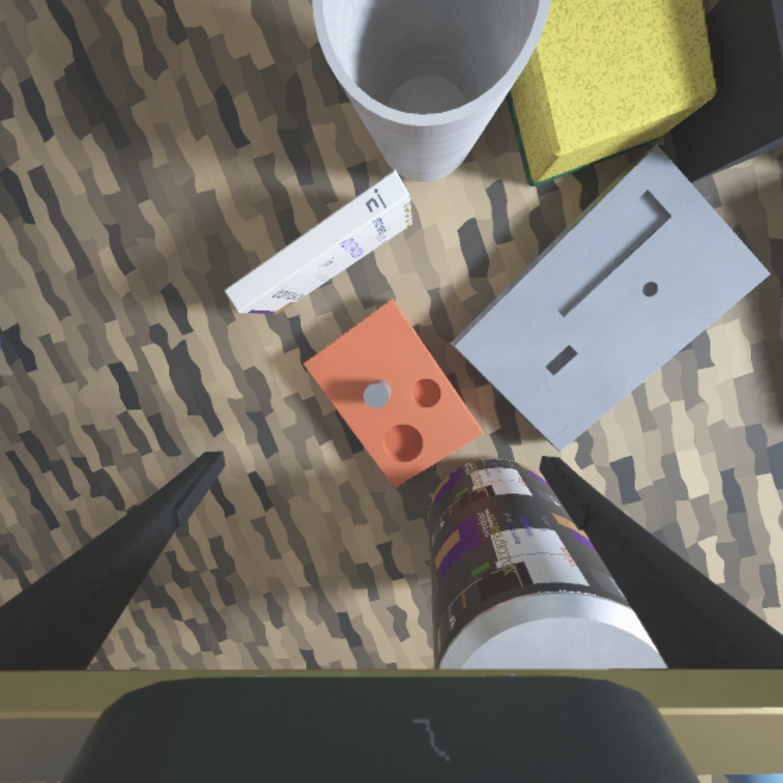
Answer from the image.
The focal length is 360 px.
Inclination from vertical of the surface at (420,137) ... 8 degrees
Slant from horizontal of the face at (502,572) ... 90 degrees
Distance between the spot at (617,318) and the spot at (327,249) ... 13.6 cm
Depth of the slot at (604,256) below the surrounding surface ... 0.3 cm
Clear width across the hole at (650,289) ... 0.7 cm
